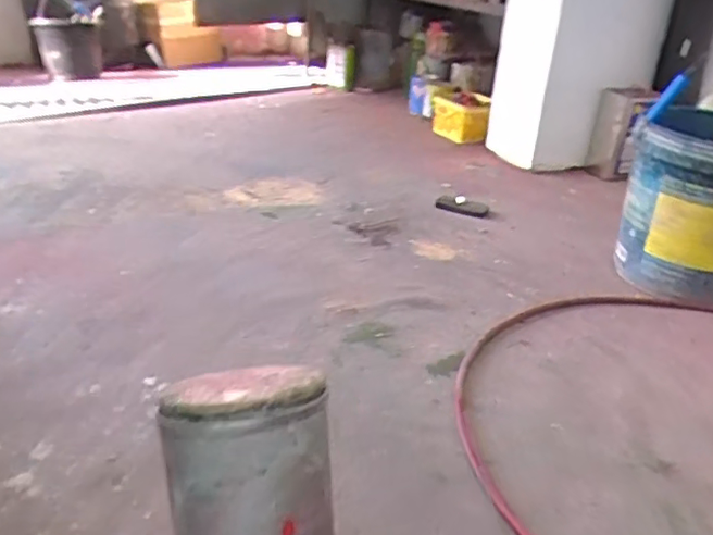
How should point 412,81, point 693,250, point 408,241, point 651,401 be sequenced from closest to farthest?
point 651,401 < point 693,250 < point 408,241 < point 412,81

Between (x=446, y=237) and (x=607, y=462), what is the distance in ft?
2.321

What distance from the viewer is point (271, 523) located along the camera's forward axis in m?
0.284

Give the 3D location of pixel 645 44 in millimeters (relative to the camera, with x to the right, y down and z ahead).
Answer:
(944, -730, 2092)

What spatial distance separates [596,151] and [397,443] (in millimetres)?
1462

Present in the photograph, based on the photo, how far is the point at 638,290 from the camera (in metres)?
1.252

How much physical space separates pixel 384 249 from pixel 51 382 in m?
0.688

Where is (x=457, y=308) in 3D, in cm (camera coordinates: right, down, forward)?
(18.1, 7.3, 116.8)

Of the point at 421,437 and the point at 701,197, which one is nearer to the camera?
the point at 421,437

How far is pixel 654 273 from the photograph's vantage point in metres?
1.250

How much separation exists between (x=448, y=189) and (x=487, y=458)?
0.949 meters

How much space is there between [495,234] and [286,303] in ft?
1.880

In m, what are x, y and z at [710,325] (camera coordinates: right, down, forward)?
(0.654, 0.108, 1.177)

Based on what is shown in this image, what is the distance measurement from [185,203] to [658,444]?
119.1 centimetres

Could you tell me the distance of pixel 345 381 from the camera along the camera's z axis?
951mm

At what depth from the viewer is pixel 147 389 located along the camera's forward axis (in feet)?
3.027

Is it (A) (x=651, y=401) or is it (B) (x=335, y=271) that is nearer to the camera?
(A) (x=651, y=401)

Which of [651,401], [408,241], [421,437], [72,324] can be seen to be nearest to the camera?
[421,437]

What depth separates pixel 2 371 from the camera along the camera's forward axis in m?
0.966

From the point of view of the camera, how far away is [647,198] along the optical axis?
1.230 metres

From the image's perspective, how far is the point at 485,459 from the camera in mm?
825

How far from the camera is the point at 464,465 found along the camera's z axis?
2.689 feet

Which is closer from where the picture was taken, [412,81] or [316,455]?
[316,455]
